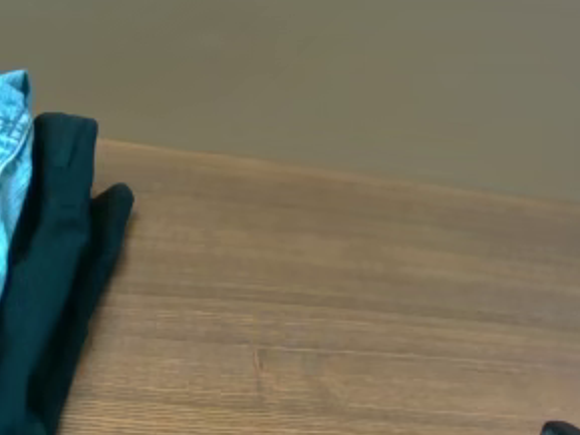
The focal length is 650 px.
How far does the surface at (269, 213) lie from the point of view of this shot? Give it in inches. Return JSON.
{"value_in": 21.3}
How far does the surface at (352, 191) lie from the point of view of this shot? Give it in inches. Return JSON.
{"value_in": 24.3}
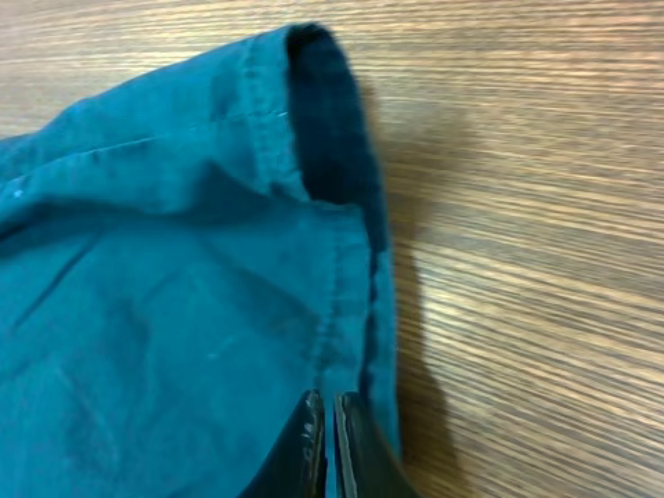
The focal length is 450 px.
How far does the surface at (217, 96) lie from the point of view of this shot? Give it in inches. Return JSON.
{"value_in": 5.4}
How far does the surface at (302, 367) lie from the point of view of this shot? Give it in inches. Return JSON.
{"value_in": 5.5}
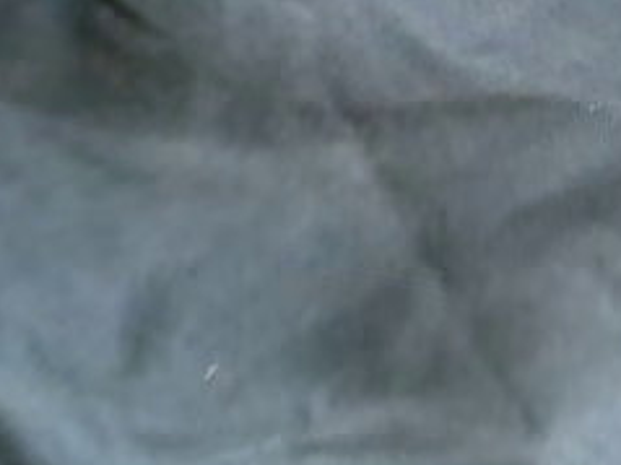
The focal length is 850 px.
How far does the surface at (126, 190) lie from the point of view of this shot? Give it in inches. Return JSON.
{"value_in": 5.5}
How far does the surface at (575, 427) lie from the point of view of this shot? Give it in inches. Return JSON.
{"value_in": 5.1}
